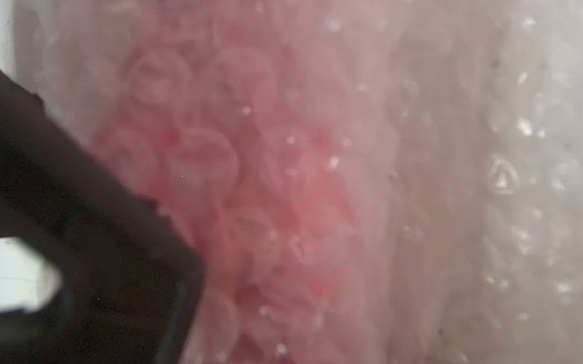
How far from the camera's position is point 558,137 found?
9.2cm

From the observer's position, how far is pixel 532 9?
0.091m

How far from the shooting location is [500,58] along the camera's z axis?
9.3 cm

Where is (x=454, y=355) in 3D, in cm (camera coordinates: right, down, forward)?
(3.4, 3.4, 10.4)

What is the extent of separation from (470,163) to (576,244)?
23 millimetres

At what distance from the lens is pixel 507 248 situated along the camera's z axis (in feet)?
0.322

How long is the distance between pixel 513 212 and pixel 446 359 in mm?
33

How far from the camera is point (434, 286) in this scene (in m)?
0.103

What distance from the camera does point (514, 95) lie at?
94 millimetres

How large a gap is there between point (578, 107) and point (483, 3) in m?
0.025

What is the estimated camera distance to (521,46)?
0.092 metres

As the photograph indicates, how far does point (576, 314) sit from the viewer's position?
9.6 cm

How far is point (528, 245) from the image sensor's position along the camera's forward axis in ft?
0.317

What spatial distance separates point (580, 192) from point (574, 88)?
0.019m

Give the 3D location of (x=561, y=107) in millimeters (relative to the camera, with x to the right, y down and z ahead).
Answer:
(51, -14, 91)

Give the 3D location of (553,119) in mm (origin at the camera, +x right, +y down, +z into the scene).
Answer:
(50, -12, 92)
